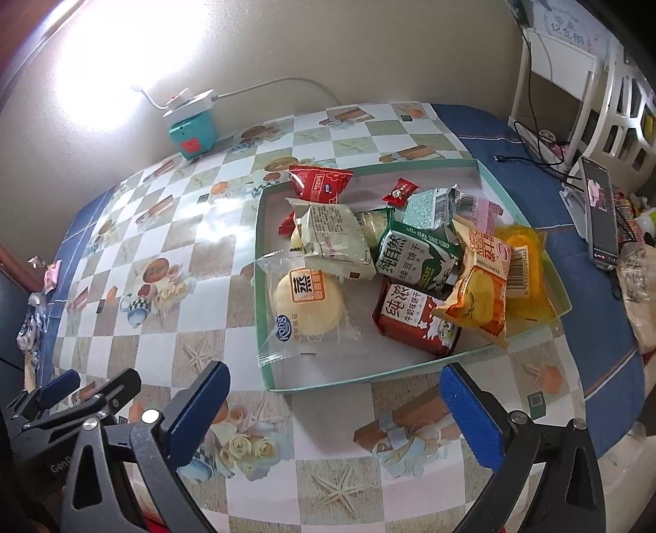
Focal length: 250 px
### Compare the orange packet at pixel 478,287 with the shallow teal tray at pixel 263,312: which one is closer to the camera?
orange packet

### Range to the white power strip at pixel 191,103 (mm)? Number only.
320

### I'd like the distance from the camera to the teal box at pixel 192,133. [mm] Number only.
373

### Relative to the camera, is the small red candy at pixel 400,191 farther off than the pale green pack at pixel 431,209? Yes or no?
yes

